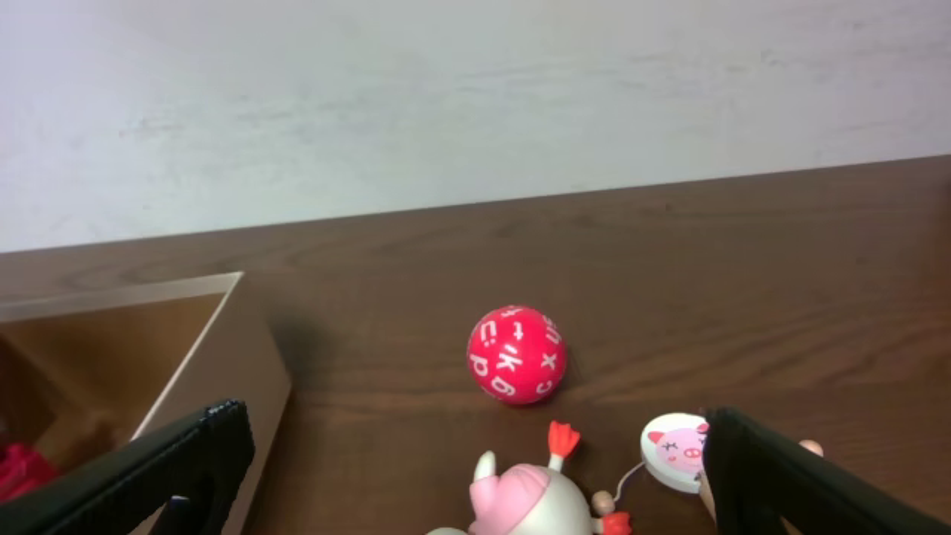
[request] What's the camera depth reading for the red ball at (x=516, y=344)? In mm, please. Use a full sentence.
[reply] From the look of it, the red ball at (x=516, y=344) is 284 millimeters from the camera.
[request] Ignore everything else; how wide is the red ball at (x=516, y=344)? In mm, please. Use a full sentence.
[reply] The red ball at (x=516, y=344) is approximately 59 millimeters in width.
